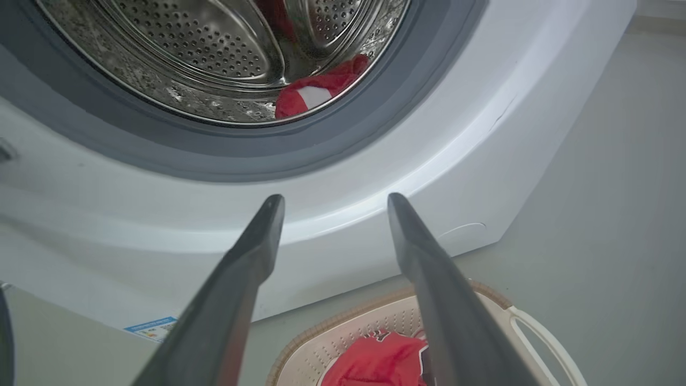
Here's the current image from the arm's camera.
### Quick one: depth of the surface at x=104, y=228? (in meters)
Approximately 0.235 meters.

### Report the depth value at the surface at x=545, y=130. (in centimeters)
28.1 centimeters from the camera.

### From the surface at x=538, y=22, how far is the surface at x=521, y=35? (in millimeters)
Somewhere around 15 millimeters.

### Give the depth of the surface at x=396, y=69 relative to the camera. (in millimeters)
244 millimeters from the camera.

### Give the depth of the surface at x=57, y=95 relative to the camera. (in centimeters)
Estimated at 16.3 centimeters.

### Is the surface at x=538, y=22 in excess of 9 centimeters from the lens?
yes

